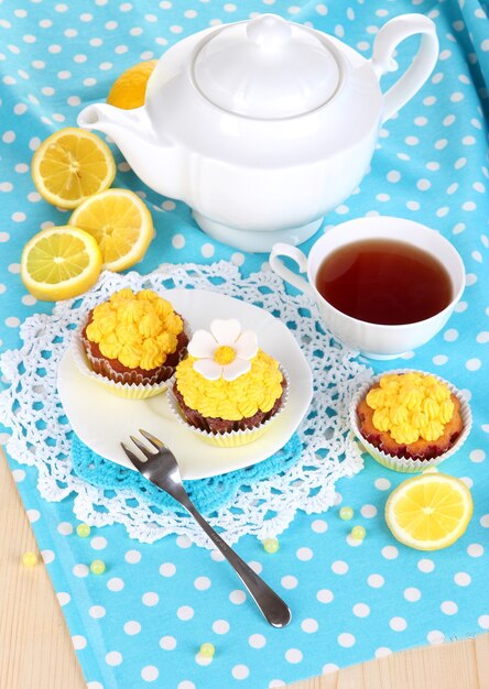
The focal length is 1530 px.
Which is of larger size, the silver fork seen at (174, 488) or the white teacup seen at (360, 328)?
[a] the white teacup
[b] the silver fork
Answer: b
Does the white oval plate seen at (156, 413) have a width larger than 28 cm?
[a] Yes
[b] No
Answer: b
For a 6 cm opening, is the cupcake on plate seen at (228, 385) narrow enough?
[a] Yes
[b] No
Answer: b
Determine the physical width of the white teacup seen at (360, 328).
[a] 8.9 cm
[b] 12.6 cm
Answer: a
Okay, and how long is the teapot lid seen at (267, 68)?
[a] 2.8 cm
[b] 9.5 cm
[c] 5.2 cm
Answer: b
